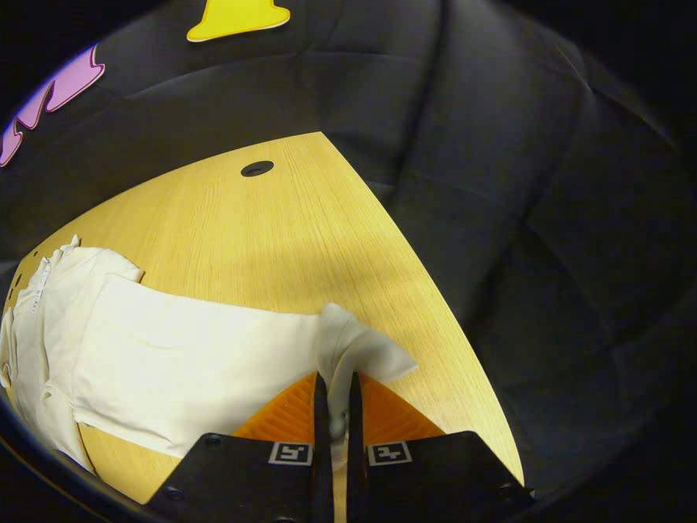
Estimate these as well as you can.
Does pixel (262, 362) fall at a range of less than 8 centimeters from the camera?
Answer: Nope
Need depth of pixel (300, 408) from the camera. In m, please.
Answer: 0.092 meters
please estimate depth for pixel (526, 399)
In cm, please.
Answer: 44.9 centimeters
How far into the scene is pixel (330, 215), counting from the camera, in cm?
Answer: 27.9 centimeters
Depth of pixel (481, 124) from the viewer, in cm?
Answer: 33.9 centimeters
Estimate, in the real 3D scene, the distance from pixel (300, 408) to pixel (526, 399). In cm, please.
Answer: 71.0 centimeters
